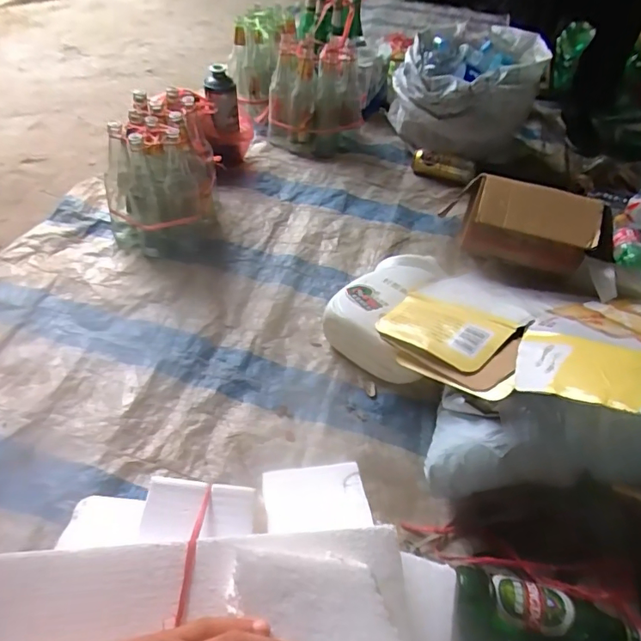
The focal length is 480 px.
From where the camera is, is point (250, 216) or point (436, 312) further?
point (250, 216)

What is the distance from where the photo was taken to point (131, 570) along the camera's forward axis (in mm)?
375

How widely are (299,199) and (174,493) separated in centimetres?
94.2

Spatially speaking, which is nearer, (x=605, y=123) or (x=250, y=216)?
(x=250, y=216)

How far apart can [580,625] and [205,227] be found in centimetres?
101.5

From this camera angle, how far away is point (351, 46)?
1.295 meters

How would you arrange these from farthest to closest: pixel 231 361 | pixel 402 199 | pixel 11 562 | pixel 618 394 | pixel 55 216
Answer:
1. pixel 402 199
2. pixel 55 216
3. pixel 231 361
4. pixel 618 394
5. pixel 11 562

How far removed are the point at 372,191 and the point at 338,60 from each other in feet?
1.203

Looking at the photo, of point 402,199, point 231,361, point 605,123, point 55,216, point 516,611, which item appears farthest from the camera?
point 605,123

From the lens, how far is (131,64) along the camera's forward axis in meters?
1.850

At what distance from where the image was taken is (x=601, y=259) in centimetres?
82.1

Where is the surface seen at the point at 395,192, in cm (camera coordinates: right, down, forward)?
(20.2, -34.6, 130.1)

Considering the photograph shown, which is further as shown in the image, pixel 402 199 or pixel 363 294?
pixel 402 199

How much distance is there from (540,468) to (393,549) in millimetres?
333

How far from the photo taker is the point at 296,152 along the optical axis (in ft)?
4.627

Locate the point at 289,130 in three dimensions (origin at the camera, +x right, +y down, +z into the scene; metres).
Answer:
(-0.091, -0.553, 1.406)

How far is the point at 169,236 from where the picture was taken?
1.115 metres

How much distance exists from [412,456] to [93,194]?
99.7 centimetres

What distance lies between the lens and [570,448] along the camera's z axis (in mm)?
617

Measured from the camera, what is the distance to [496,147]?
1393mm

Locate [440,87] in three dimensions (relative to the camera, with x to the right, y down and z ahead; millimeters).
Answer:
(301, -587, 1216)

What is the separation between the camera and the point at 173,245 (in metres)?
1.105

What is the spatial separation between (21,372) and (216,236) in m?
0.498
